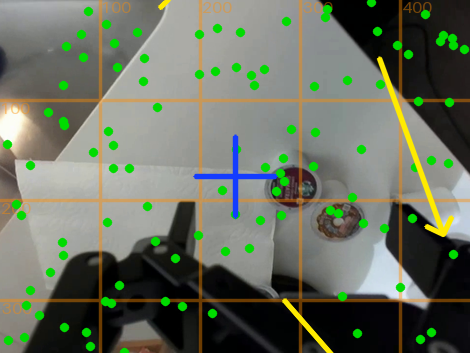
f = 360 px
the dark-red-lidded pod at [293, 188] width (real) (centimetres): 4.7
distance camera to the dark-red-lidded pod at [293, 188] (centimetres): 31.4
